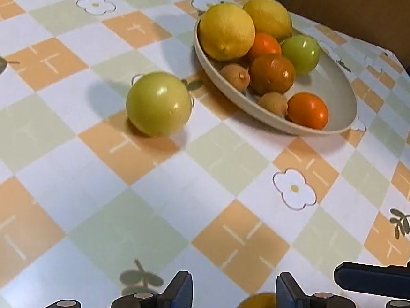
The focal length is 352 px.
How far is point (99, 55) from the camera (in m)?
0.28
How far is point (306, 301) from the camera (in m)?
0.12
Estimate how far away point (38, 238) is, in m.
0.18
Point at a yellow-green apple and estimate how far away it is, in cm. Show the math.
Pixel: (158, 104)
Opposite edges: (158, 70), (158, 137)
Size in pixels = 137 - 70 = 67 px
True size ≈ 4.7 cm
Distance from the camera = focal length × true size / size in pixels = 352 × 4.7 / 67 = 24.7 cm
